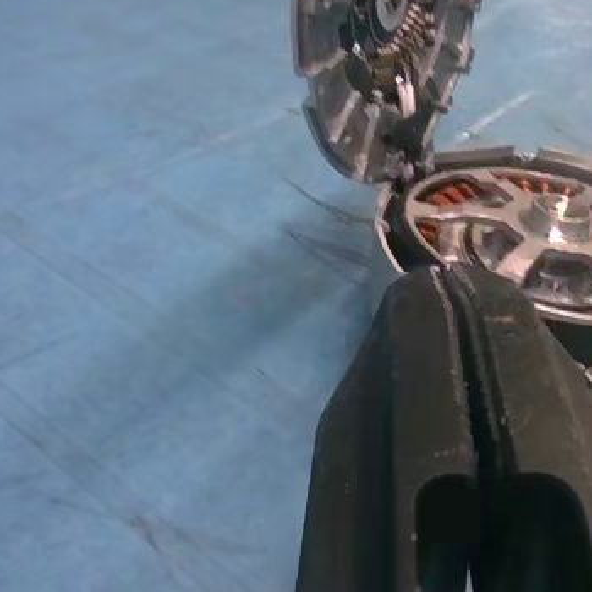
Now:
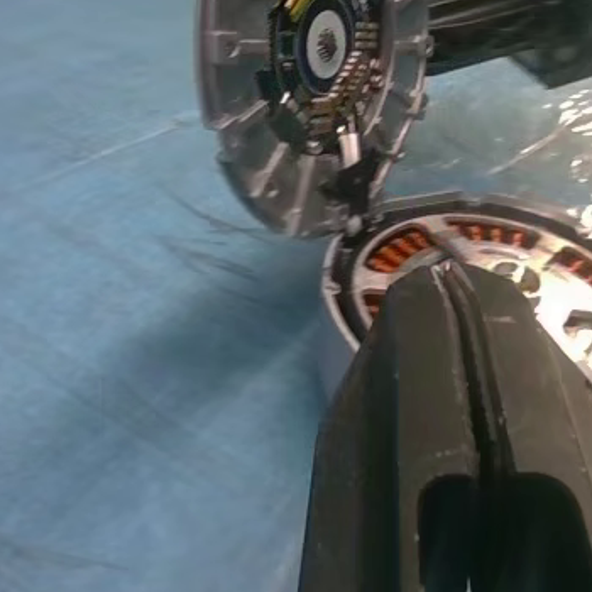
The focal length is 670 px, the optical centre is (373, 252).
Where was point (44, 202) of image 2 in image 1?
[169, 187]
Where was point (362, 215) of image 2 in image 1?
moved
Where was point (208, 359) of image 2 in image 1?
[341, 350]
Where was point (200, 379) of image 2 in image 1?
[334, 370]
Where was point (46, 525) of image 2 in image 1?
[201, 509]
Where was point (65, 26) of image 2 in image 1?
[170, 12]
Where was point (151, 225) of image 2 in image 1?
[272, 213]
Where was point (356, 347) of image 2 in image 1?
hidden
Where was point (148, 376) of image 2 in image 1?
[283, 365]
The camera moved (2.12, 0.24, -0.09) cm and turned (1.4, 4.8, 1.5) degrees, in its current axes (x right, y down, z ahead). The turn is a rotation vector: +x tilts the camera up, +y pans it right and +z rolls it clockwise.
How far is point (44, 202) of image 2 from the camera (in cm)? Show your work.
Match in image 1: (169, 187)
Lens distortion: small
With the camera's turn undone = (169, 187) rotated by (-1.4, -4.8, -1.5) degrees = (105, 208)
Parallax in x = 105 - 44 = 61 px
Pixels from centre = 105 - 373 = -268 px
Depth = (focal length * move right - pixels from centre * move ahead) / parallax = (670 * 2.12 - (-268) * (-0.09)) / 61 = (1420.4 - 24.12) / 61 = 1396.28 / 61 = 22.9 cm
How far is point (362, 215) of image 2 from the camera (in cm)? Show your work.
Match in image 1: it moved, so can't triangulate
Estimated depth: about 18.4 cm
